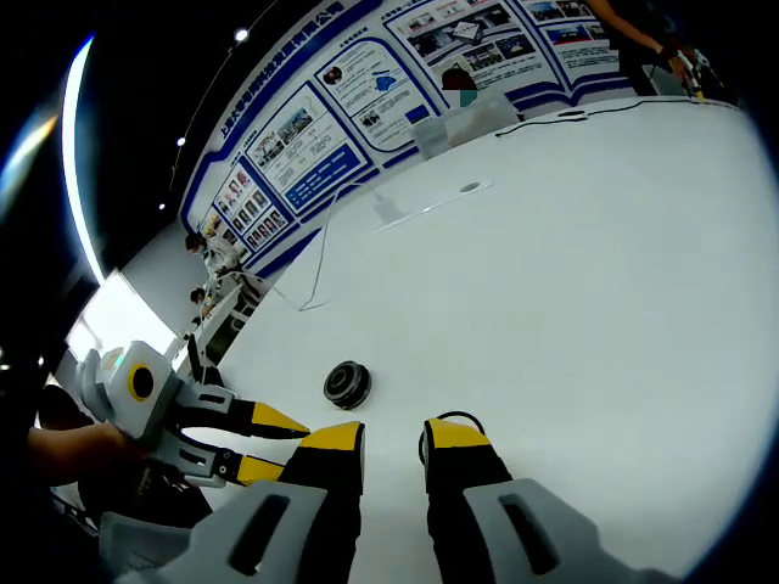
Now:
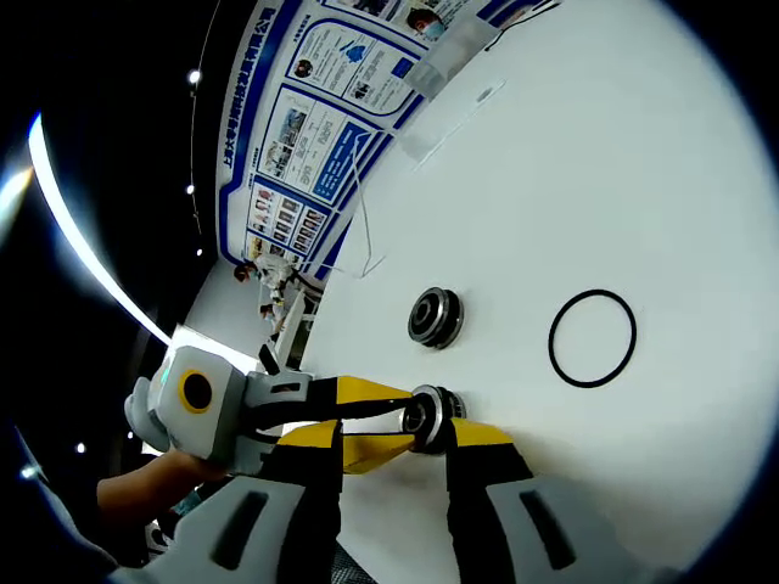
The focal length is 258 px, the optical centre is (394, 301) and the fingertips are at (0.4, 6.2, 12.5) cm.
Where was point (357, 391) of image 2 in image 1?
[269, 417]
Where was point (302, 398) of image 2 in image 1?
[224, 411]
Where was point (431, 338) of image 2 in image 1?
[339, 401]
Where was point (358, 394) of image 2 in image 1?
[269, 420]
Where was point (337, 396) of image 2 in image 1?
[253, 416]
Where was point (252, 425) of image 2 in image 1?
[175, 420]
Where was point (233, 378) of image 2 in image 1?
[170, 379]
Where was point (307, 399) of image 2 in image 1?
[228, 412]
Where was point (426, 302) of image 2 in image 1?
[343, 371]
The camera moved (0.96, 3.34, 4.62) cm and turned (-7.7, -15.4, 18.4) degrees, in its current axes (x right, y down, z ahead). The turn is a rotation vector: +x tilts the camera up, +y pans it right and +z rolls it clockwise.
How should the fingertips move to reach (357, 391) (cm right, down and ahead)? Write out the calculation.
Match in image 1: (269, 417)
Lens distortion: too large to triangulate
Depth by eye ≈ 14.7 cm
Right of the camera ≈ -2.2 cm
Down from the camera ≈ 5.4 cm
From the fingertips = (right, down, depth) − fingertips = (-2.2, 5.4, 14.7) − (0.4, 6.2, 12.5) = (-2.6, -0.8, 2.2) cm
Between the fingers? no
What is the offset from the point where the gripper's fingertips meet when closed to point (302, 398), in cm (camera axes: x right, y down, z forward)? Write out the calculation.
Match in image 1: (224, 411)
Lens distortion: too large to triangulate
Depth by eye ≈ 15.3 cm
Right of the camera ≈ -6.0 cm
Down from the camera ≈ 6.4 cm
From the fingertips = (right, down, depth) − fingertips = (-6.0, 6.4, 15.3) − (0.4, 6.2, 12.5) = (-6.4, 0.2, 2.8) cm
Between the fingers? no
